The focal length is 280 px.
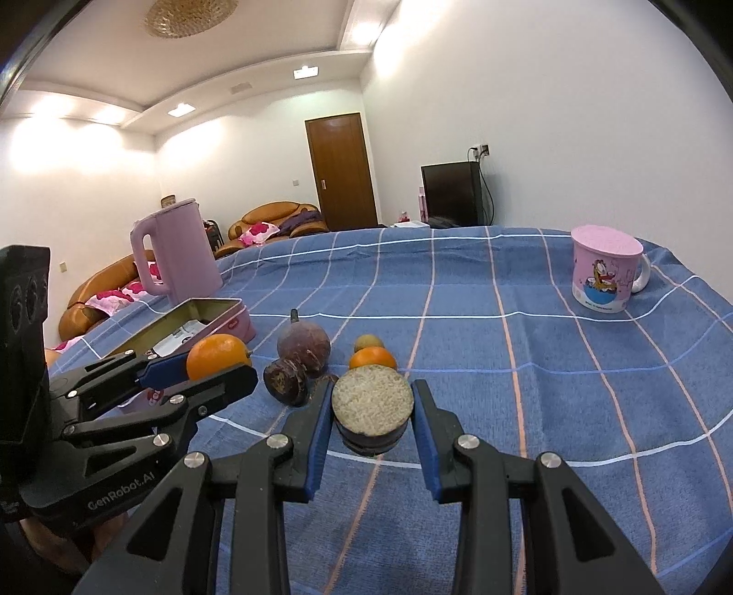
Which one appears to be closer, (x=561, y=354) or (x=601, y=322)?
(x=561, y=354)

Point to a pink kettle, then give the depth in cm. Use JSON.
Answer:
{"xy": [177, 252], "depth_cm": 46.7}

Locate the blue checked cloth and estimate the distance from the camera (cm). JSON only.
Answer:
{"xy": [504, 403], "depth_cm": 17.8}

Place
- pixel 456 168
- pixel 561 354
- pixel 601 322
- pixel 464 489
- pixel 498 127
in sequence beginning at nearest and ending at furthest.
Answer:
pixel 464 489, pixel 561 354, pixel 601 322, pixel 498 127, pixel 456 168

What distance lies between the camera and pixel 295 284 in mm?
475

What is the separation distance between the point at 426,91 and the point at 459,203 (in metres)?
1.139

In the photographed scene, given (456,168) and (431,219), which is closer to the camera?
(456,168)

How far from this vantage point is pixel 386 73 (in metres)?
2.344

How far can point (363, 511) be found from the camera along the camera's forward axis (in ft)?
0.421

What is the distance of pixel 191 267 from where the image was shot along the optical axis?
49.8cm

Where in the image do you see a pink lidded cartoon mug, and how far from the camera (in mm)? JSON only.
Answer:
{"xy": [605, 273], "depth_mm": 232}

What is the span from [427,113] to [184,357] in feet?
8.266

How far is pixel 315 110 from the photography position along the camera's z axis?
3.514 meters

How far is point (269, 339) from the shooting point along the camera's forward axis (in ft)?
1.056

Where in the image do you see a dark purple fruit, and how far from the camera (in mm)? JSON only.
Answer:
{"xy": [303, 344], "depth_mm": 231}

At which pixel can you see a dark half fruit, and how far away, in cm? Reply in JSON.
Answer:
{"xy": [287, 382], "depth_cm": 21.1}

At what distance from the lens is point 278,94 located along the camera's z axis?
326.3 cm

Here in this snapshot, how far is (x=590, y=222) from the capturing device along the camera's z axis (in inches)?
32.53

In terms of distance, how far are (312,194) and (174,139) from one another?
270.8 centimetres

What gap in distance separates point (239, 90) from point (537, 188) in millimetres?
4235

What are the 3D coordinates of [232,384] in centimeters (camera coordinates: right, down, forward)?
(-7.1, 3.6, 13.0)

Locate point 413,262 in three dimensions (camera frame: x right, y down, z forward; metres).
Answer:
(0.068, -0.080, 0.427)
